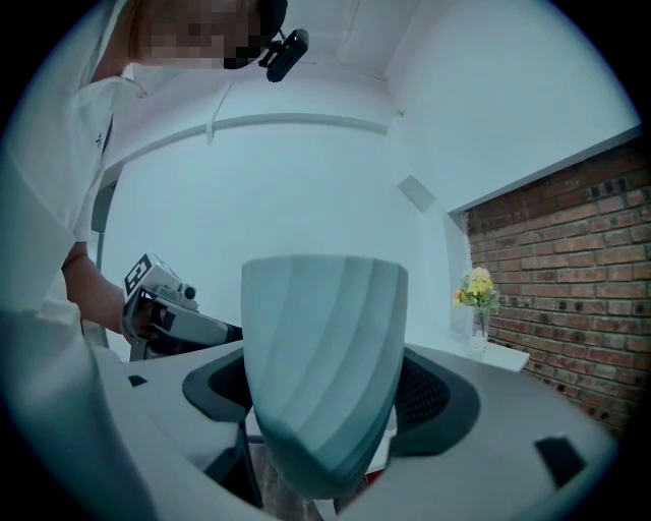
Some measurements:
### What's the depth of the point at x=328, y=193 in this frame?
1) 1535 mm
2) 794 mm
2

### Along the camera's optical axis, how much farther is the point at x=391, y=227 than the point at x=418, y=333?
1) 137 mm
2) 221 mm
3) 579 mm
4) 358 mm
1

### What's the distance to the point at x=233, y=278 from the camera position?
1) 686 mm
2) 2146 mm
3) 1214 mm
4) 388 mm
1

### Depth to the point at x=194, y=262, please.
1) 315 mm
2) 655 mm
2

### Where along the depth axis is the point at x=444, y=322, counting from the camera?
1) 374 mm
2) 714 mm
2

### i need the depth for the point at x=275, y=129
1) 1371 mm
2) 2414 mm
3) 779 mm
3

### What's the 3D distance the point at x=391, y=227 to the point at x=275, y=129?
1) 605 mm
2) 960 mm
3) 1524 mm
2

